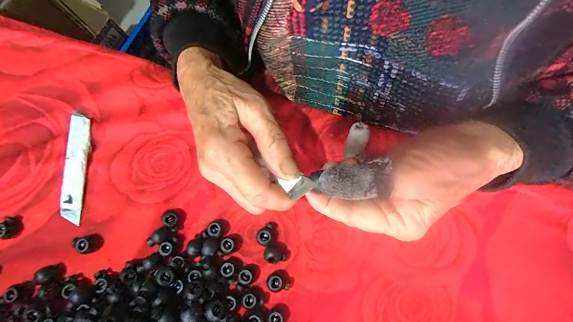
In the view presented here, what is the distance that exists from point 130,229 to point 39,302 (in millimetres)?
84

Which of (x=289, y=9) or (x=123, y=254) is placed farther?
(x=123, y=254)

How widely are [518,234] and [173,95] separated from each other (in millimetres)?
339

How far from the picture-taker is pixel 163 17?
23.5cm

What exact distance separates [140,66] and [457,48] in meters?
0.282

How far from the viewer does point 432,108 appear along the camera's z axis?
0.696 ft

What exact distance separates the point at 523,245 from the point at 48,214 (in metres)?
0.422

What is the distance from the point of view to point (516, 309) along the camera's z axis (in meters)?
0.235

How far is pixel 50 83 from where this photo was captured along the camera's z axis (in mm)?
290

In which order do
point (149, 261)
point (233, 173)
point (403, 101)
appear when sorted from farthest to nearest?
1. point (149, 261)
2. point (403, 101)
3. point (233, 173)

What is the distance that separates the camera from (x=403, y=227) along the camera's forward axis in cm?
18.7

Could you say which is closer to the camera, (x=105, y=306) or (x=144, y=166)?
(x=105, y=306)

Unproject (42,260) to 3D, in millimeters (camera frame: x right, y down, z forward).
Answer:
(-216, 89, 253)

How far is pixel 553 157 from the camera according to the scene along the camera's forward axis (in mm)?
202

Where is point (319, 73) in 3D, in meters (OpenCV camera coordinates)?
(0.029, -0.077, 0.248)

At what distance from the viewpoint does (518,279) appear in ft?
0.784

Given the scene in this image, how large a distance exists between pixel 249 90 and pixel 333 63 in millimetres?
78

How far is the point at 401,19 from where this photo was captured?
0.578 feet

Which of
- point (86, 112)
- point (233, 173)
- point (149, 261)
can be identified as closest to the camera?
point (233, 173)

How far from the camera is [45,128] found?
27.8 cm

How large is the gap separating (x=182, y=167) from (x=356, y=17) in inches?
7.63

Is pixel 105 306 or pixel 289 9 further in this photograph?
pixel 105 306

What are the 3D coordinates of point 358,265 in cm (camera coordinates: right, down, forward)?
(6.3, 9.1, 24.9)
